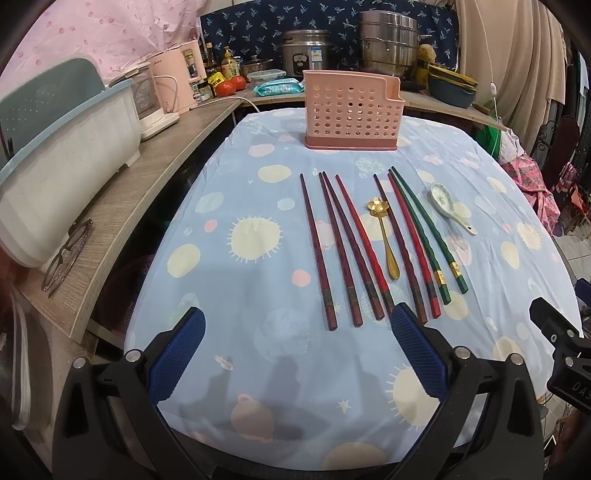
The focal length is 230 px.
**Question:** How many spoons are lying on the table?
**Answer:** There are two spoons on the table.

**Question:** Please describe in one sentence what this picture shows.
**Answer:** A robot's grippers are positioned at a table covered with a light blue patterned cloth, on which chopsticks, spoons and a perforated basket are laid out, with kitchen counters and cookware around it.

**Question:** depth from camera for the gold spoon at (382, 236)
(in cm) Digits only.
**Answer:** 25.3

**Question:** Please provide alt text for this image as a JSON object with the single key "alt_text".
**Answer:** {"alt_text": "Chopsticks, two spoons and a pink basket on a cloth-covered table in a kitchen, with black robotic grippers in the foreground."}

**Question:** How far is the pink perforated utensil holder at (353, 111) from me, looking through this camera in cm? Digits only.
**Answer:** 33.6

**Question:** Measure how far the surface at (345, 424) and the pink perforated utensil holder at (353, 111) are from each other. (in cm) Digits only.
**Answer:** 42.2

